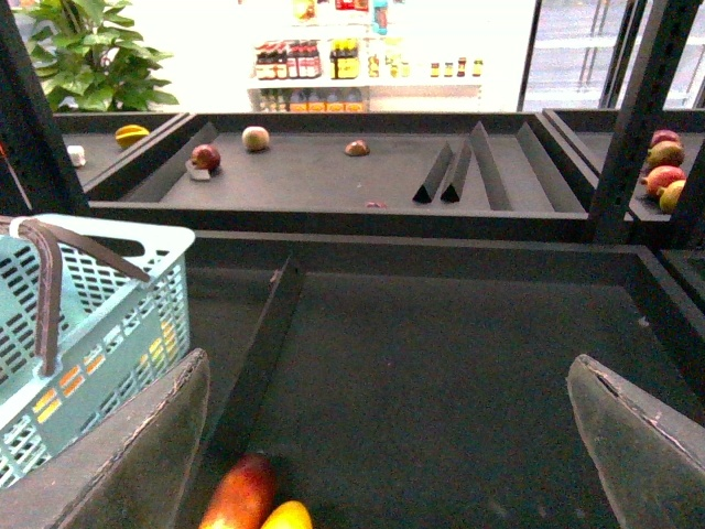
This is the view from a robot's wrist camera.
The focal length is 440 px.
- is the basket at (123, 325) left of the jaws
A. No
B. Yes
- B.
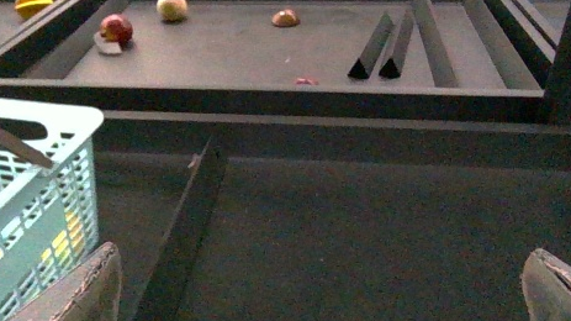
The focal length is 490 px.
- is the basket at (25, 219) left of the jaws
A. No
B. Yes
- B.
